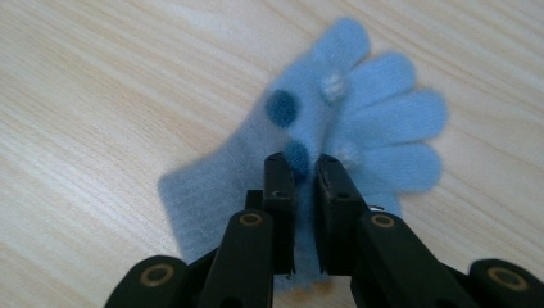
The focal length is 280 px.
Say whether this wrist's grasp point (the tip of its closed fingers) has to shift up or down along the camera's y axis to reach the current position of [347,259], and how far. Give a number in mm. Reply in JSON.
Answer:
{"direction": "down", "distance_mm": 21}

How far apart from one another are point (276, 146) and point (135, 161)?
0.065 metres

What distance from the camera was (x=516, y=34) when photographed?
123 mm

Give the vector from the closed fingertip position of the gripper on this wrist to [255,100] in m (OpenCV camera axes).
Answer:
(-0.015, -0.029, 0.006)

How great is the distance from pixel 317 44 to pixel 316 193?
0.221ft

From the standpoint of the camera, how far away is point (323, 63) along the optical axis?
9.4 cm

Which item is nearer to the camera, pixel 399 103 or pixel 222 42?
pixel 399 103

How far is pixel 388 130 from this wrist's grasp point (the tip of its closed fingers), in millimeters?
39

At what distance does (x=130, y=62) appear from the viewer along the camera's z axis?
0.395ft

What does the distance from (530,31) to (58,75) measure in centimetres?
20.7

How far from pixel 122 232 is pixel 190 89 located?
0.216ft

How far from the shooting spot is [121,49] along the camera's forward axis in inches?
4.76

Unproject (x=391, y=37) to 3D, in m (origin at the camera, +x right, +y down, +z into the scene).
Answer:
(0.053, -0.051, 0.122)

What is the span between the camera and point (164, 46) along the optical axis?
0.121 meters

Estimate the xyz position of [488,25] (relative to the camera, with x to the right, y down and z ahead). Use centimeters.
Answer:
(9.6, -5.7, 12.3)

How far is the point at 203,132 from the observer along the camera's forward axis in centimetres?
11.7

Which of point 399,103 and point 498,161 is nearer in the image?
point 399,103

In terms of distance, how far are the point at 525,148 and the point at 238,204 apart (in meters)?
0.124

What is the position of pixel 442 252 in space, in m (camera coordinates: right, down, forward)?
(0.070, 0.041, 0.114)

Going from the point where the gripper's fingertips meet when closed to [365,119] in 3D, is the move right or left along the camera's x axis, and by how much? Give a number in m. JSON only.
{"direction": "right", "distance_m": 0.022}

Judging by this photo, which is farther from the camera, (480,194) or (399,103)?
(480,194)

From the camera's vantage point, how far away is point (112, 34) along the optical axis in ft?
0.398

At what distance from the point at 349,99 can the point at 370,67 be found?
0.046 feet

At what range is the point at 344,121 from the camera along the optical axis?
92 mm

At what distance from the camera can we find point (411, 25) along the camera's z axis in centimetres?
12.3
